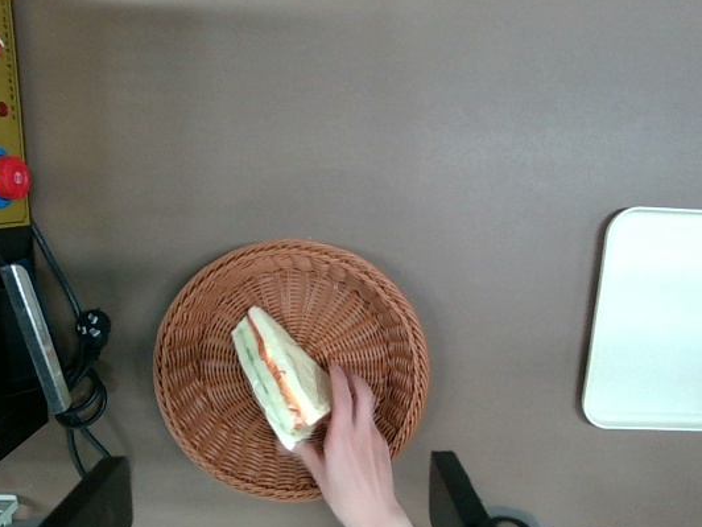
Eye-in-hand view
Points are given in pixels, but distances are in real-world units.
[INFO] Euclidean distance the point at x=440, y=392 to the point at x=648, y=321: 10.2 inches
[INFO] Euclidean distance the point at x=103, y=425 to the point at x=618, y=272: 24.9 inches
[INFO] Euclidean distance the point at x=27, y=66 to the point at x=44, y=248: 7.5 inches
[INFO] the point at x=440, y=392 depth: 23.9 inches
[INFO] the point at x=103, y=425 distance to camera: 23.6 inches
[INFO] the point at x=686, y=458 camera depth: 24.8 inches
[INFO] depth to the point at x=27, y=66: 21.3 inches
